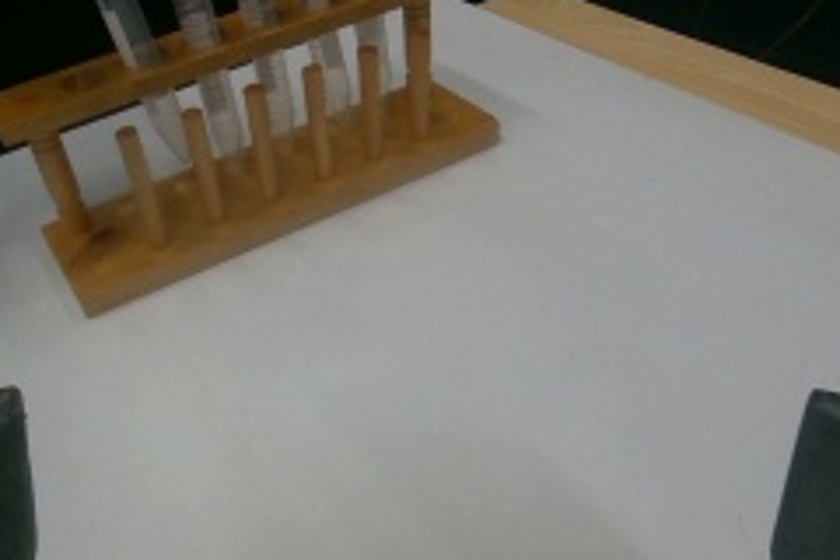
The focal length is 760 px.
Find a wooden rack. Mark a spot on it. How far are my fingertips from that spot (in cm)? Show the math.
Where the fingertips would meet: at (384, 418), depth ≈ 11.2 cm
Wooden rack: at (127, 243), depth ≈ 36.7 cm
Forward = object depth - fingertip depth = 36.7 - 11.2 = 25.5 cm
Right of the fingertips ≈ -10.3 cm
Down from the fingertips ≈ -6.9 cm
Total distance = sqrt(forward^2 + right^2 + down^2) = sqrt(25.5^2 + (-10.3)^2 + (-6.9)^2) = 28.4 cm
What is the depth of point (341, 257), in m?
0.366
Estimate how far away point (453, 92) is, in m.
0.435
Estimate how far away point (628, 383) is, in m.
0.292
